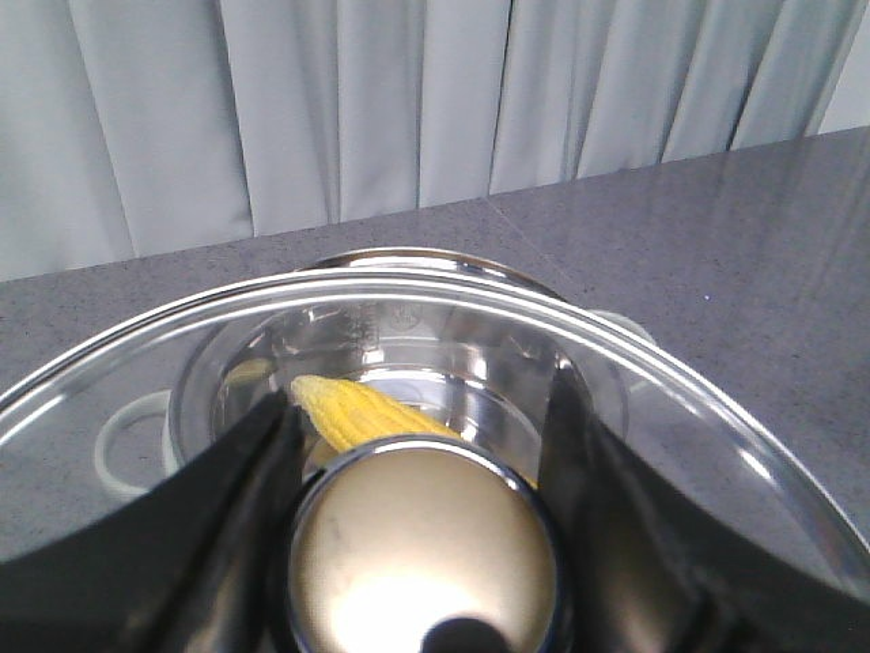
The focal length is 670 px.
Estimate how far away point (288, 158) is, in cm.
66.9
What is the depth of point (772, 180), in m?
0.870
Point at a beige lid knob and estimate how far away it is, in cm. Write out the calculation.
Location: (415, 538)
Endpoints: (291, 545), (549, 545)
Apparent span = 549 − 291 = 258 px
True span ≈ 3.7 cm
Distance = focal length × true span / apparent span = 670 × 3.7 / 258 = 9.6 cm
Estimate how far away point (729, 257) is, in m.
0.711
